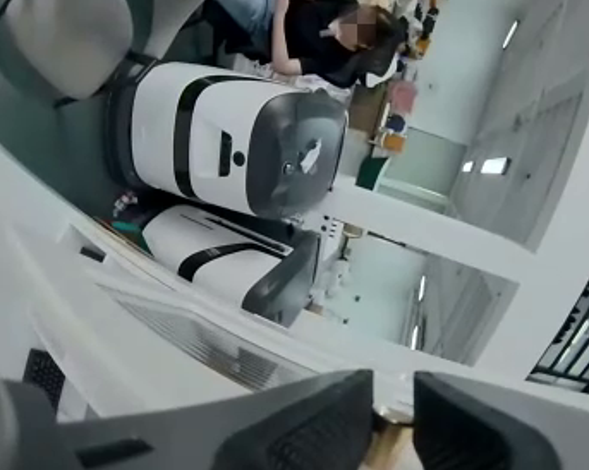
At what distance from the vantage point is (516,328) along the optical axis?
49.45 inches

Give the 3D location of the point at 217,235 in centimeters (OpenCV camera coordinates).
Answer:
(-41.0, 0.4, 144.9)

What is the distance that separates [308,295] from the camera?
5.694 ft

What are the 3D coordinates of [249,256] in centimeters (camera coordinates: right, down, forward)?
(-22.3, 10.5, 135.1)

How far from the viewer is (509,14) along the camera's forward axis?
351.0 centimetres

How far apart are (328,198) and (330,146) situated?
1.546 ft

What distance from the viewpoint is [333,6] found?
105.3 cm

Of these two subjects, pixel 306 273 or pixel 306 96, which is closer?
pixel 306 96

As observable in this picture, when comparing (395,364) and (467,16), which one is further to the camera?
(467,16)

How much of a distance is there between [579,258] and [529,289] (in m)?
0.393

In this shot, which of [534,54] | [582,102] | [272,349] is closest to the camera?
[272,349]

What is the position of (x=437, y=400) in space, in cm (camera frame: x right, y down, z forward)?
(4.6, 6.1, 7.3)

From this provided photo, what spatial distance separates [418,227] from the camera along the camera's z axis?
4.737 feet

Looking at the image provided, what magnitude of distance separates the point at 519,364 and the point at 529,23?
19.238 feet

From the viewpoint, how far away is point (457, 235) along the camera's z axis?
1336 millimetres

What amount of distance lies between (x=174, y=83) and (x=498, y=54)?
679.6cm

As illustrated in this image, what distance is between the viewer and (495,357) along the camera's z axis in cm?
138.3

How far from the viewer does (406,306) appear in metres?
5.859

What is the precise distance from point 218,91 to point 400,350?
1918 millimetres

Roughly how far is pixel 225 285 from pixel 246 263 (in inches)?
5.59

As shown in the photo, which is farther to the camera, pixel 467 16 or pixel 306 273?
pixel 467 16

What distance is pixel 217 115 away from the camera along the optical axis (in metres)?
0.960

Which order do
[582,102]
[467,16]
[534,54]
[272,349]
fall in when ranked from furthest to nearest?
[467,16] → [534,54] → [582,102] → [272,349]
